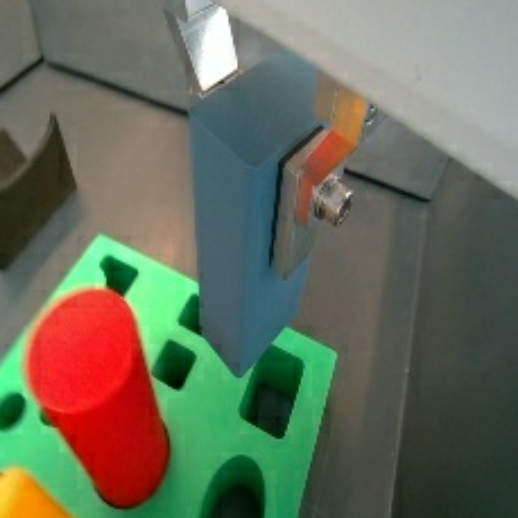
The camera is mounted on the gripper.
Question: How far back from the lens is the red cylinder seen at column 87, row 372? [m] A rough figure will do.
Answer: 0.15 meters.

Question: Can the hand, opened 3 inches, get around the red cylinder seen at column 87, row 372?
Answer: Yep.

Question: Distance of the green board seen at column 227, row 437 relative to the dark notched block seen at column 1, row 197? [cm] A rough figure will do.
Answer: 29 centimeters.

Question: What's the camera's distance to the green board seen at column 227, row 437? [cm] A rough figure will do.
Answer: 24 centimeters.

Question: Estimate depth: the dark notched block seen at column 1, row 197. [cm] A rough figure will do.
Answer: 35 centimeters.

